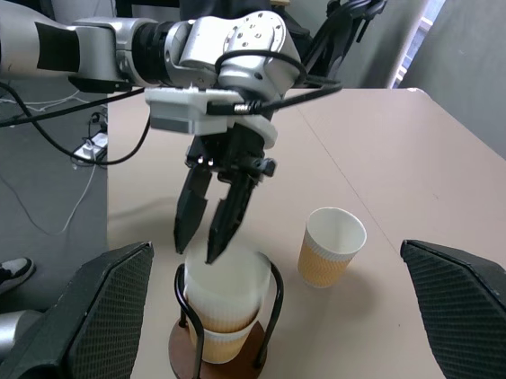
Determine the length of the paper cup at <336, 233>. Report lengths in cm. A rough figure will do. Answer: approximately 10 centimeters
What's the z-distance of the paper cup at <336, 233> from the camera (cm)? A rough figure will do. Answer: approximately 43 centimeters
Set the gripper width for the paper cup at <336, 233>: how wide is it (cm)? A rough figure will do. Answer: approximately 6 centimeters
